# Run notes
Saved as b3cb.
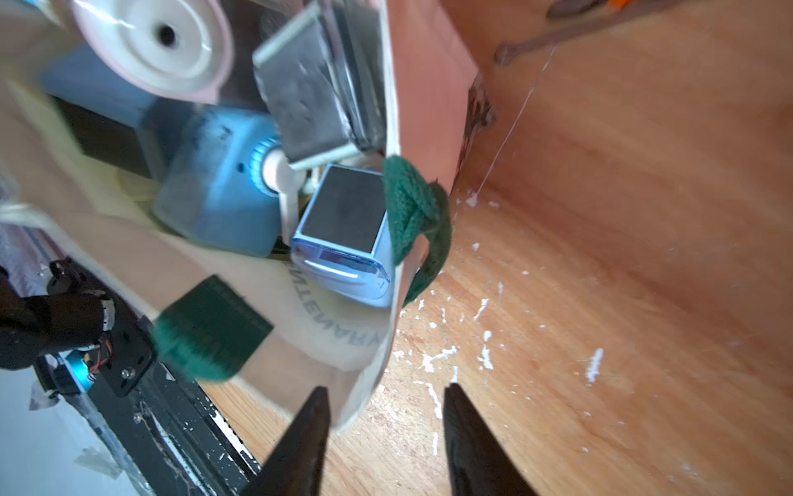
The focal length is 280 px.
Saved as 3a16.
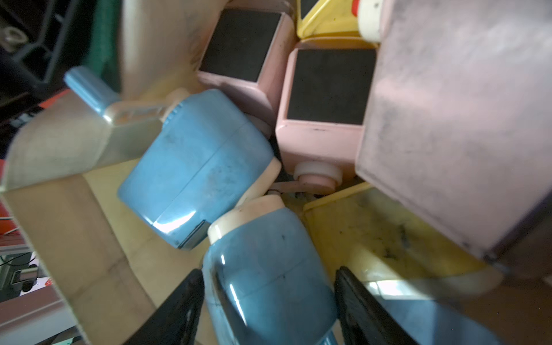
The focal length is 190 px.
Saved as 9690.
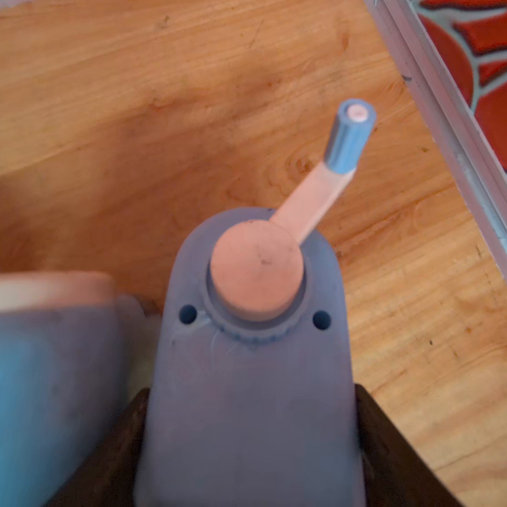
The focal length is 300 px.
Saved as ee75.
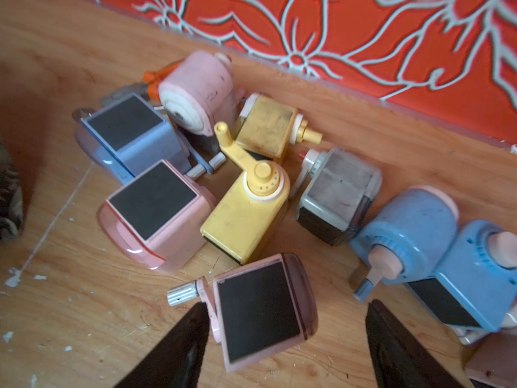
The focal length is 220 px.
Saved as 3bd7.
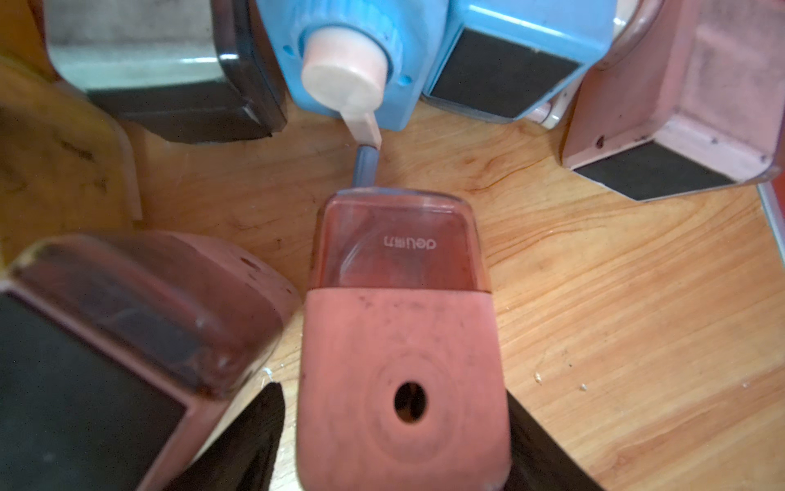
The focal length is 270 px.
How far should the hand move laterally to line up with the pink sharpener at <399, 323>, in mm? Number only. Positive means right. +3
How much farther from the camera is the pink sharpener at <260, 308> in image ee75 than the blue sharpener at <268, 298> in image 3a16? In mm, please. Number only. 60
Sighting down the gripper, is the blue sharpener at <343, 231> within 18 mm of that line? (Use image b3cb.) no
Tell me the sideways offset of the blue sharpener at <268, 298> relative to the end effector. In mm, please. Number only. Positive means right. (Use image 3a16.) -1
